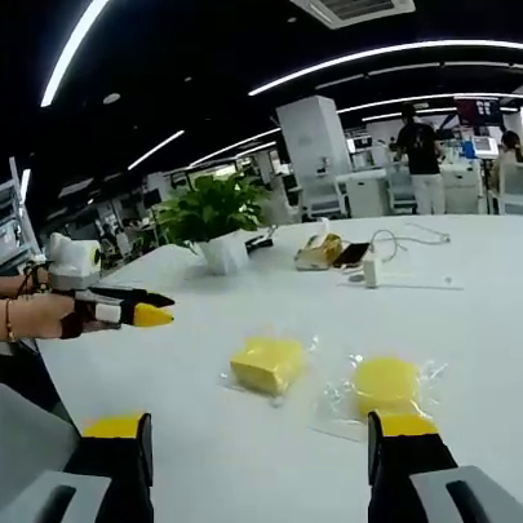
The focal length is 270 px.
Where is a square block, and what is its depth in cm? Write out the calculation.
Pixel: (266, 366)
Edge pixels: (230, 360), (300, 370)
Size in the image = sqrt((300 - 230)**2 + (370 - 360)**2) = 71 px
Real size ~ 10.3 cm
Depth = focal length * real size / size in the image = 270 * 10.3 / 71 = 39.2 cm
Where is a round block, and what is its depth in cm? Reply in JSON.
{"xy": [385, 384], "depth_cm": 26.8}
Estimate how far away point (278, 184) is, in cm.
520.2
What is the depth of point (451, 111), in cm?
367.3
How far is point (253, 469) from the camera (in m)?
0.26
